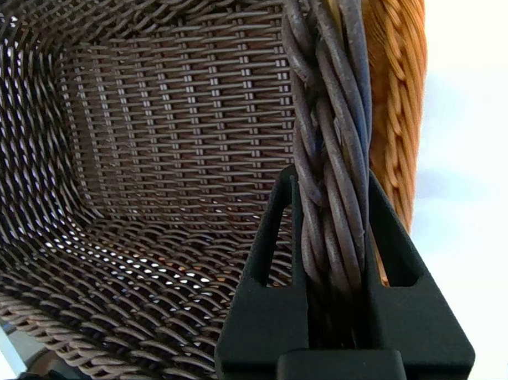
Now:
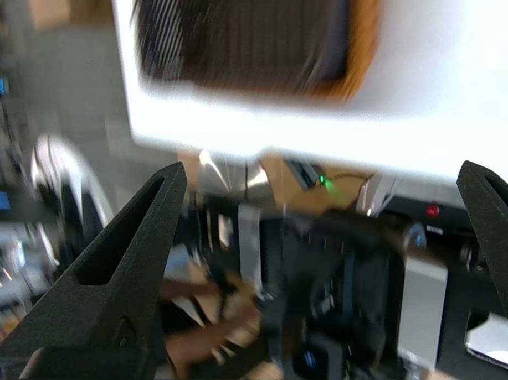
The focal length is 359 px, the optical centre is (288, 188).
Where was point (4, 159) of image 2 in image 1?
out of view
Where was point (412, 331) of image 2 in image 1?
out of view
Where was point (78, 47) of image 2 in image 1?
out of view
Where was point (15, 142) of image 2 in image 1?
out of view
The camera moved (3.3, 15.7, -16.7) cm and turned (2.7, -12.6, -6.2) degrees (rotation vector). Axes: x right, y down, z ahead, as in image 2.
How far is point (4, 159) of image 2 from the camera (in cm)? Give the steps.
Same point in image 1: out of view, so can't triangulate
Depth ≈ 328.4 cm
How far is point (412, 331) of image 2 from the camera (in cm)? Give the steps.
Same point in image 1: out of view, so can't triangulate
Depth ≈ 48.8 cm
